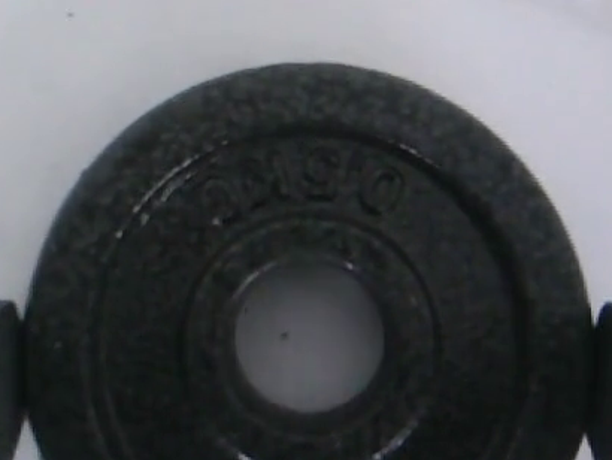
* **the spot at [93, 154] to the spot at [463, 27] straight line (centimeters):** 7.0
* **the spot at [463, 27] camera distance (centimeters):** 12.9
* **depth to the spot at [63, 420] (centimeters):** 10.1
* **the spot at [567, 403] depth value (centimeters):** 10.4
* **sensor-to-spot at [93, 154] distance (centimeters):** 13.1
